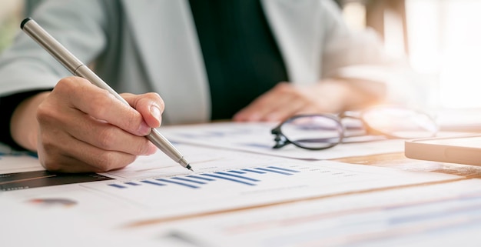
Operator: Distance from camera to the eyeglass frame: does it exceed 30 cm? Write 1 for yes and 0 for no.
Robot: 1
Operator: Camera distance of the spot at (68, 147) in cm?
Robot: 46.6
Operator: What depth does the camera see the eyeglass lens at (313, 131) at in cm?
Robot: 66.9
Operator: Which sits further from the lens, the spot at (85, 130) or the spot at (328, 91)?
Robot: spot at (328, 91)
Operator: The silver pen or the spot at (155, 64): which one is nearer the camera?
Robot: silver pen
